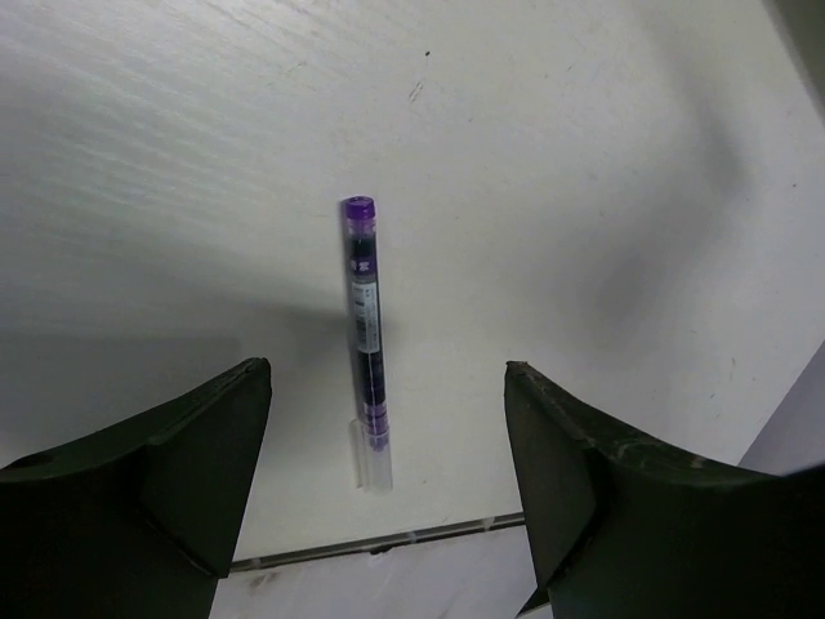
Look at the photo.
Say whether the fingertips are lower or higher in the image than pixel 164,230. Lower.
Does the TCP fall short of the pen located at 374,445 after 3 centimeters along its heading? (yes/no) No.
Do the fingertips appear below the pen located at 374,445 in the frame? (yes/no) No.
